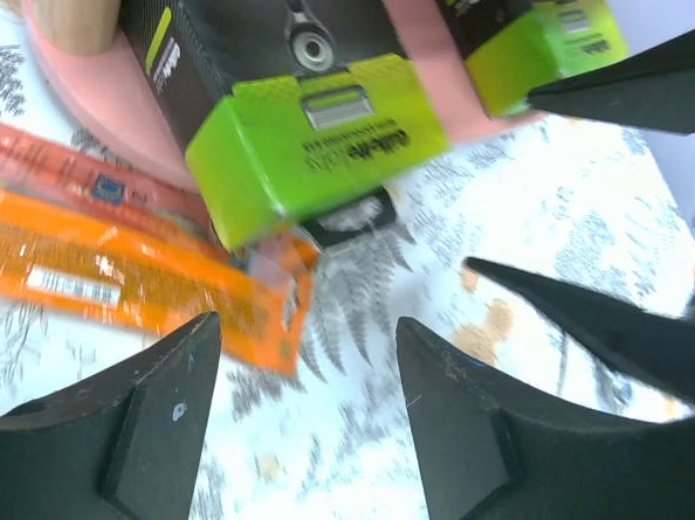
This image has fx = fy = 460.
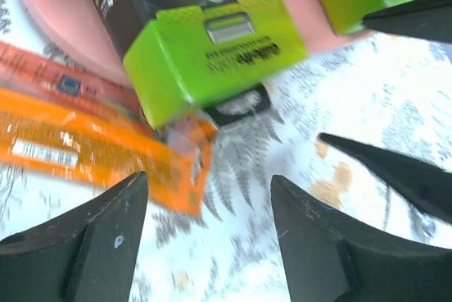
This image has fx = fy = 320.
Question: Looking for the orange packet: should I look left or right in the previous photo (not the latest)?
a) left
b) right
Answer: a

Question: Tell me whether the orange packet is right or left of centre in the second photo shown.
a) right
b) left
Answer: b

